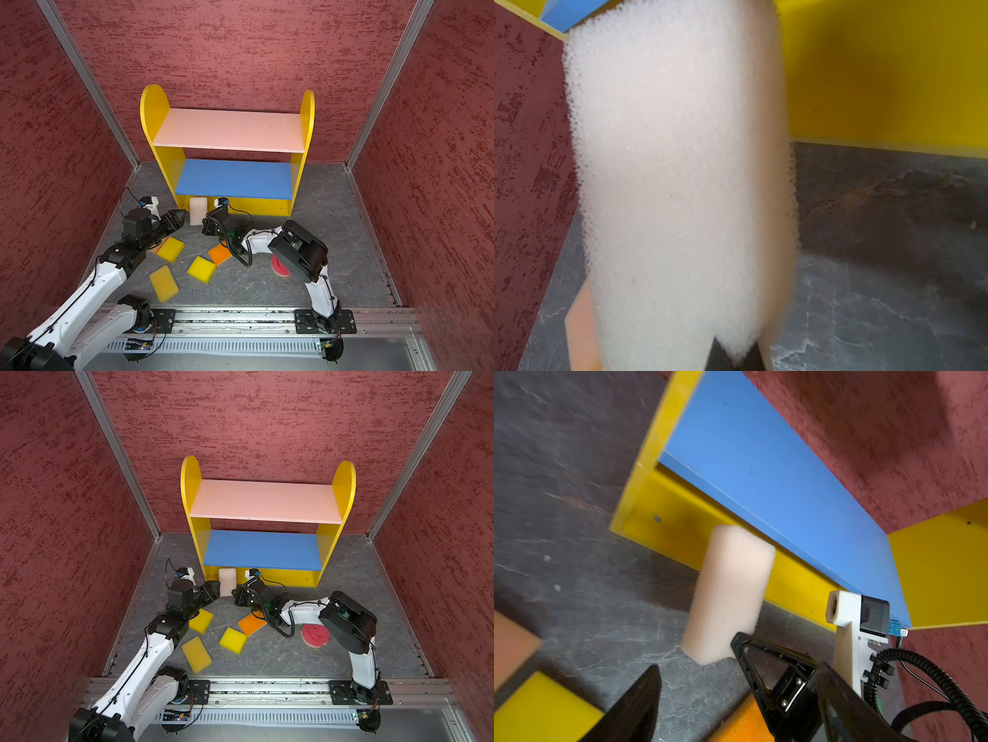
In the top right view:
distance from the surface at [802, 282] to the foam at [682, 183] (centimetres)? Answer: About 11.3 centimeters
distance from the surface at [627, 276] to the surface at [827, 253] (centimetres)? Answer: About 10.7 centimeters
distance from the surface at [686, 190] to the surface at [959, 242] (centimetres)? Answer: About 11.6 centimeters
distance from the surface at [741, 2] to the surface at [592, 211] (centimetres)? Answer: About 8.2 centimeters
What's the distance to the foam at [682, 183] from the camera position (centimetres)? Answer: About 9.3 centimeters
